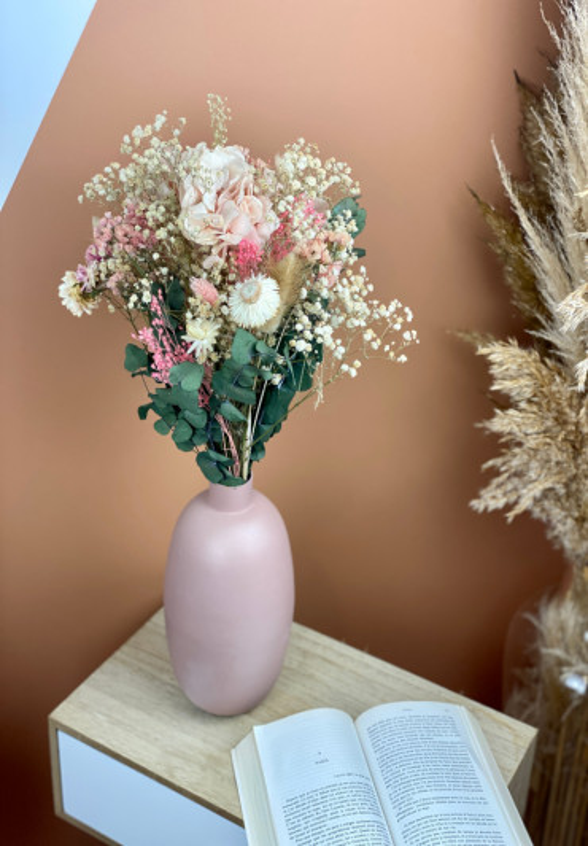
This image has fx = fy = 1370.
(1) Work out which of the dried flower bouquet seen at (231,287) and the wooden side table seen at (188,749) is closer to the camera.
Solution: dried flower bouquet
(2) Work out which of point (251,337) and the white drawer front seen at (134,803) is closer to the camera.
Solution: point (251,337)
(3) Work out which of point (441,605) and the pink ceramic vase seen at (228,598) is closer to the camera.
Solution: pink ceramic vase seen at (228,598)
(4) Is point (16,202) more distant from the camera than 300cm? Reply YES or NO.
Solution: NO
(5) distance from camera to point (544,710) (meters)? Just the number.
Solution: 1.540
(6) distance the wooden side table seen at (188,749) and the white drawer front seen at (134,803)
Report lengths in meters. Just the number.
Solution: 0.081
